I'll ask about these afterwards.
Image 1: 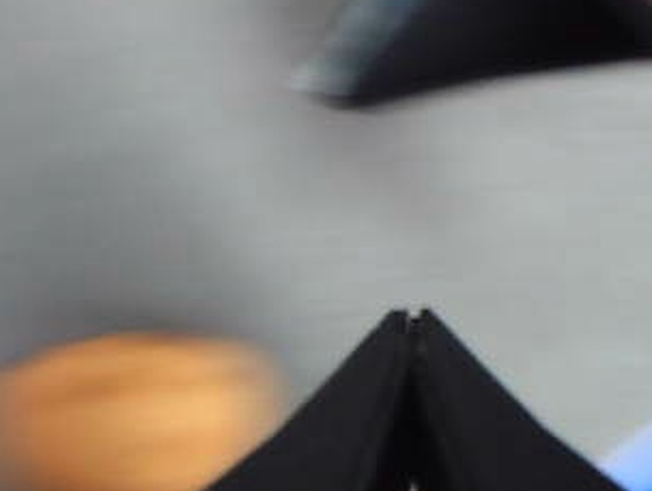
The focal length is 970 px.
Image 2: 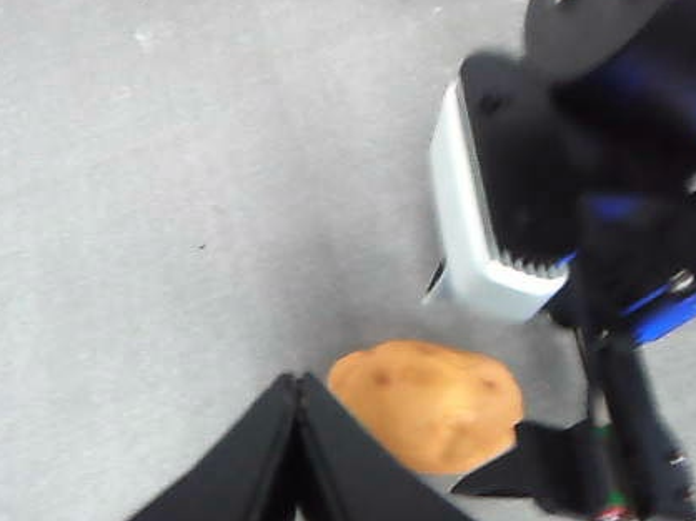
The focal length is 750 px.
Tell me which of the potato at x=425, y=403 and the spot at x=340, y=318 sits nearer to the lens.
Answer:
potato at x=425, y=403
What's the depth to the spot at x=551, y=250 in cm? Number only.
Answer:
20.9
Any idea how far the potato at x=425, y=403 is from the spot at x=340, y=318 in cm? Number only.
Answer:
9.7
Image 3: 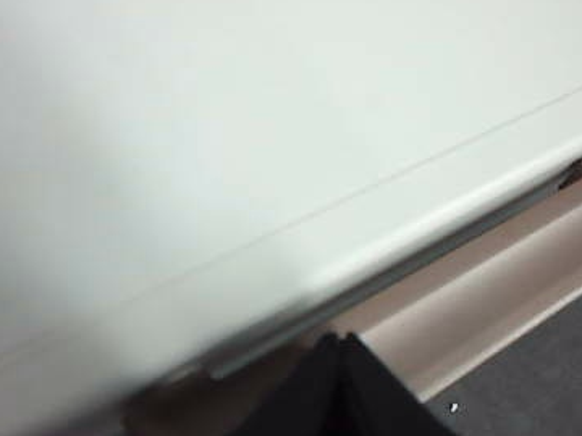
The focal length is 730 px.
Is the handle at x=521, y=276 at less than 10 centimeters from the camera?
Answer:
No
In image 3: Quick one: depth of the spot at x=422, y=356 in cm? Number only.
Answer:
14.4
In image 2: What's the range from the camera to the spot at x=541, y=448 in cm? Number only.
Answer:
27.2
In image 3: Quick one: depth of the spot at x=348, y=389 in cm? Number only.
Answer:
10.8
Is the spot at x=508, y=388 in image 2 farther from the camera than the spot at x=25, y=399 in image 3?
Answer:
Yes
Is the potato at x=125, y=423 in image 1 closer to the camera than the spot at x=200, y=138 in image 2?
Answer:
Yes
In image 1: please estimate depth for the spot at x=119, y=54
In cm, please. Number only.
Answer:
47.2
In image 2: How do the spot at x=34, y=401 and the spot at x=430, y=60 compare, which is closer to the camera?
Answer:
spot at x=34, y=401
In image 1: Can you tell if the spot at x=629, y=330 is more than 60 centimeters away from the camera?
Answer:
No
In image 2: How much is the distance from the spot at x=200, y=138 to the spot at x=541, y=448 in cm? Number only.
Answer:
32.0
